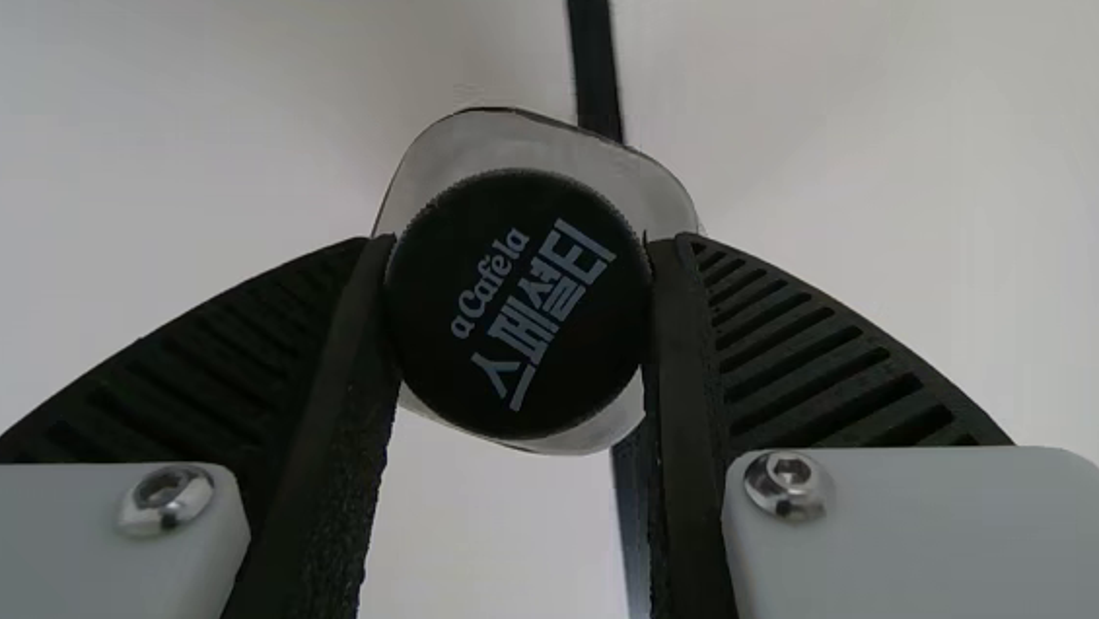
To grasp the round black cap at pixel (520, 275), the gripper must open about 3.6 cm.
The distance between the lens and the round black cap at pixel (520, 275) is 10.4 cm.
